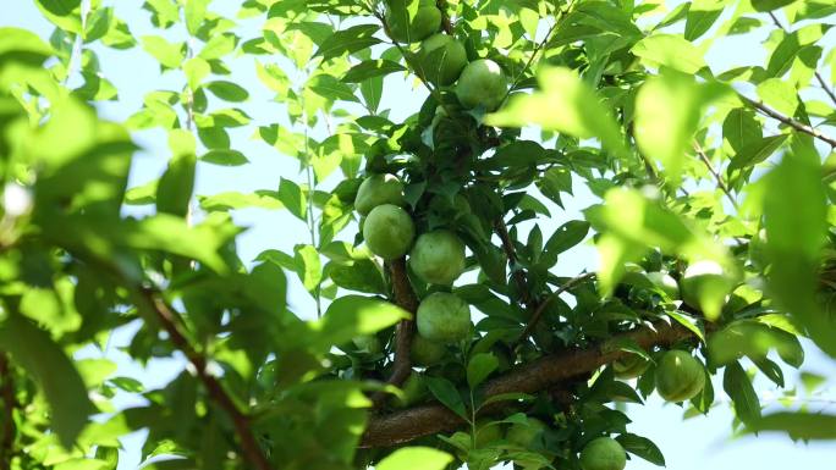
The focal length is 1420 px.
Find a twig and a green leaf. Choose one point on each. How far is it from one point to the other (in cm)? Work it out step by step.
Twig: at (513, 385), depth: about 132.7 cm
Green leaf: at (798, 238), depth: about 55.9 cm
Gap across the image: about 15.1 cm
Depth gap = 132.7 - 55.9 = 76.8 cm
Straight-line distance = sqrt(gap across the image^2 + depth gap^2) = sqrt(15.1^2 + 76.8^2) = 78.3 cm
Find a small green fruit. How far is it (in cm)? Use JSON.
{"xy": [389, 231], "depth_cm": 129.9}
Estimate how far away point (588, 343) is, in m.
1.357
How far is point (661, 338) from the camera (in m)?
1.361
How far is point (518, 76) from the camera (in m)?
1.363
